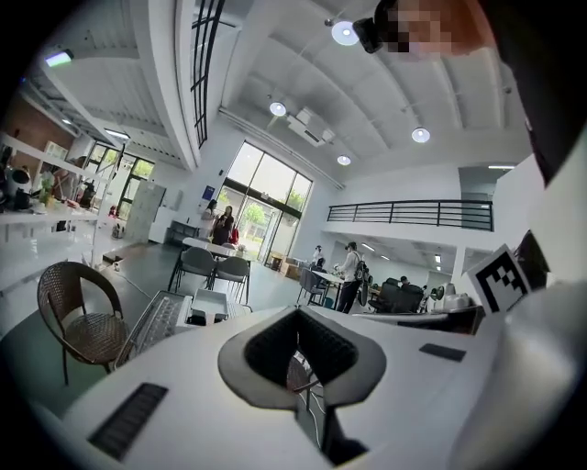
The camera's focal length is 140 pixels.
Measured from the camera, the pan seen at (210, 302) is 0.61 meters away.
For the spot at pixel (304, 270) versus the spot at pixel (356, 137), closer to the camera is the spot at pixel (304, 270).
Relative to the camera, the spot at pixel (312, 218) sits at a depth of 6.01 meters.
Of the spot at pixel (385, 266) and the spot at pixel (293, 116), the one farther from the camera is the spot at pixel (385, 266).
